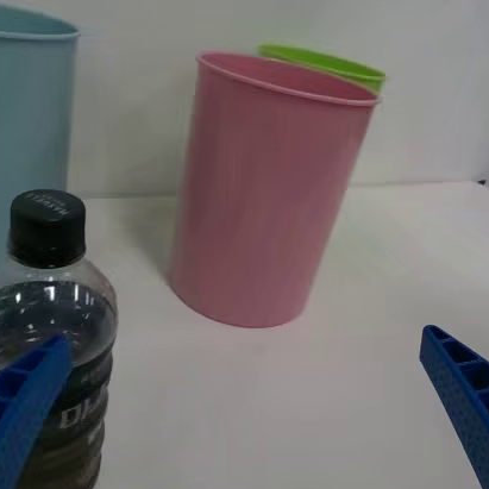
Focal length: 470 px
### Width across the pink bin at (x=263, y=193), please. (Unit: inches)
6 in

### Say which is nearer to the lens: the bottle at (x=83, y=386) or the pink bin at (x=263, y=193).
The bottle

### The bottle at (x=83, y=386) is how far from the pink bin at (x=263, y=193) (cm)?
21 cm

